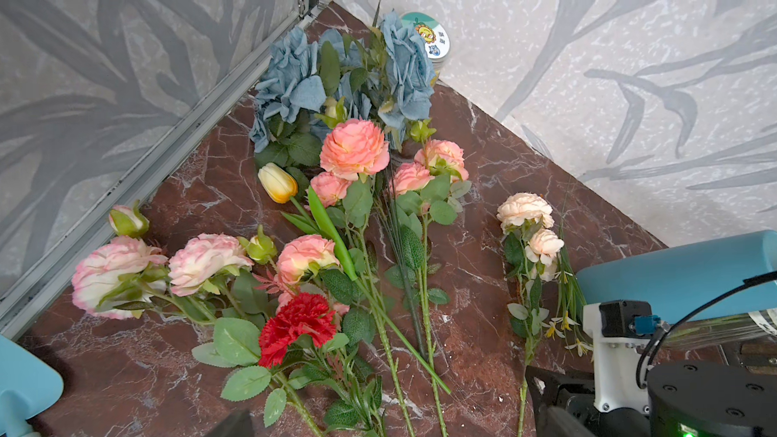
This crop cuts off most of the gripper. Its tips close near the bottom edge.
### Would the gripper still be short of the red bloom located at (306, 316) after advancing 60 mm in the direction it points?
yes

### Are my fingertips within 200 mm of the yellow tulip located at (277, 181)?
no

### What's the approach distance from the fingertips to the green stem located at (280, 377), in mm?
137 mm

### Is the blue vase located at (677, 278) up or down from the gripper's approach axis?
down

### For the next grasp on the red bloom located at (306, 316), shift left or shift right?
left

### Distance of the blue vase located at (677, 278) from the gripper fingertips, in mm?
416 mm

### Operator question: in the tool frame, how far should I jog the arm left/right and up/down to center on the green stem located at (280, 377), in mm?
left by 109 mm, down by 130 mm

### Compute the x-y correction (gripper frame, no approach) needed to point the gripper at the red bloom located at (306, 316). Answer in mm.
left by 76 mm, down by 65 mm

